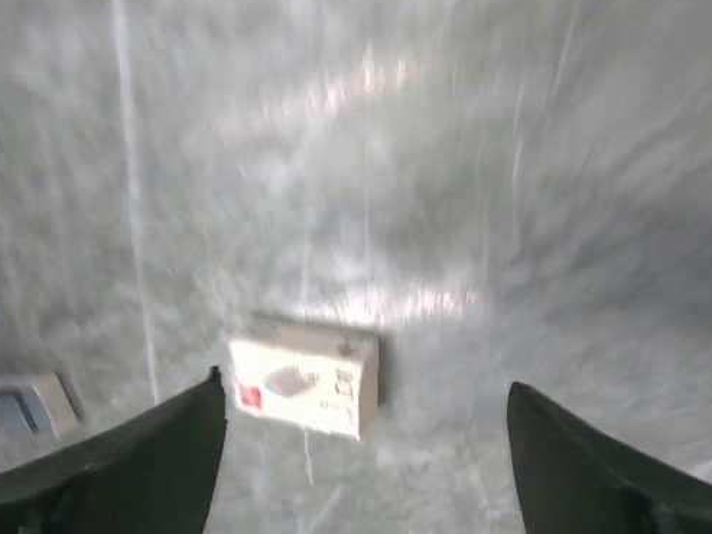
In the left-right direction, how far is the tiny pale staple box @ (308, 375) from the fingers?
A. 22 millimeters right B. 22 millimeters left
B.
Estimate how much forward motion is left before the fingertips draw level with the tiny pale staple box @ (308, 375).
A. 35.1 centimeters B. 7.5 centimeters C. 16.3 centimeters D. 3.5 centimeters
D.
